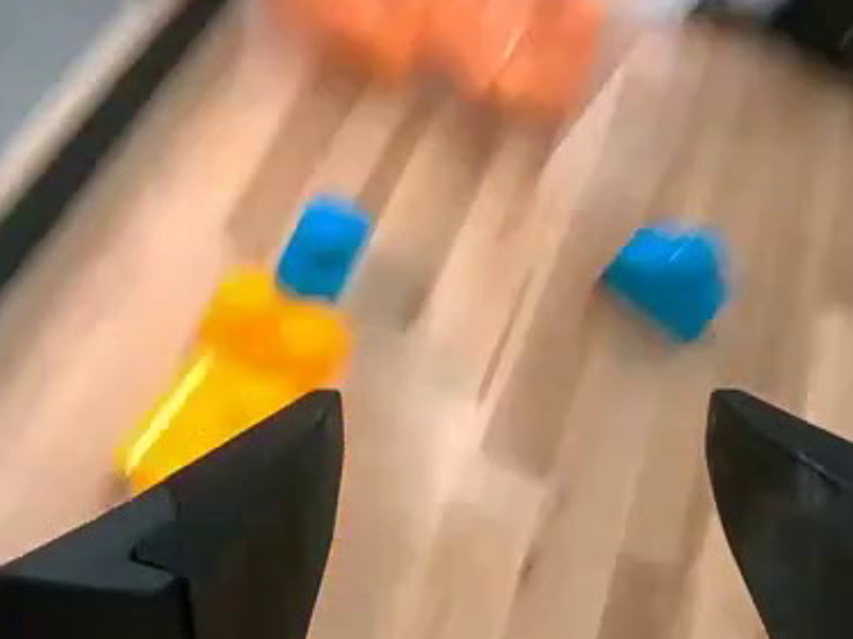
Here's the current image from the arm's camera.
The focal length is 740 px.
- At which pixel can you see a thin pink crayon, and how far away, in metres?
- not visible
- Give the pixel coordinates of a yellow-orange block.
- (224, 375)
